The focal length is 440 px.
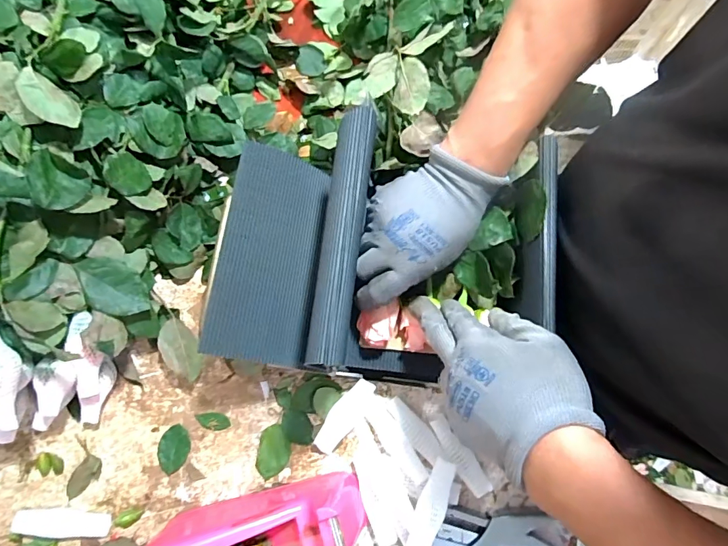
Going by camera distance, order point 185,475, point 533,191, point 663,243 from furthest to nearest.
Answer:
point 185,475 > point 533,191 > point 663,243

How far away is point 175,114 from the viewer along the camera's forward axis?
485 millimetres

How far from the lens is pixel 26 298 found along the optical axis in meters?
0.40

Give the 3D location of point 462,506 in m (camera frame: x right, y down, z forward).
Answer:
(0.101, 0.239, 0.443)

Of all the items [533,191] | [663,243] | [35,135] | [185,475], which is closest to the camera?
[663,243]

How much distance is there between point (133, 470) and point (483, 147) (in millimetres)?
471

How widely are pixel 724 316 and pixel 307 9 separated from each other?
0.60 m

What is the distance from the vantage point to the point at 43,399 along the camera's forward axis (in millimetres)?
428

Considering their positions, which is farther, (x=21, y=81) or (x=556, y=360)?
(x=21, y=81)

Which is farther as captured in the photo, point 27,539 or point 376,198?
point 27,539

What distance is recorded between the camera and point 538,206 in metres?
0.35

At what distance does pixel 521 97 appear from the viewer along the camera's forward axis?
0.33 m

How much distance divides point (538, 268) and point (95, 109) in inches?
17.99

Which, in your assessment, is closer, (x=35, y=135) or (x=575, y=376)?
(x=575, y=376)

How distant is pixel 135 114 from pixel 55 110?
80 mm

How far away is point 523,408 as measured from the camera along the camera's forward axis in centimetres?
26.3

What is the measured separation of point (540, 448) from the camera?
0.26 meters

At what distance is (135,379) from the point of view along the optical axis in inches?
18.84

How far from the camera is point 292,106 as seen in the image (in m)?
0.57

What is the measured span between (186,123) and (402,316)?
1.083ft

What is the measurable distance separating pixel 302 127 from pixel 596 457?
481 mm

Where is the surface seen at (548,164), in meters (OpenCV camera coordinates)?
(0.148, -0.087, 0.354)

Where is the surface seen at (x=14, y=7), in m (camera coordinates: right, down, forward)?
(-0.346, -0.263, 0.437)
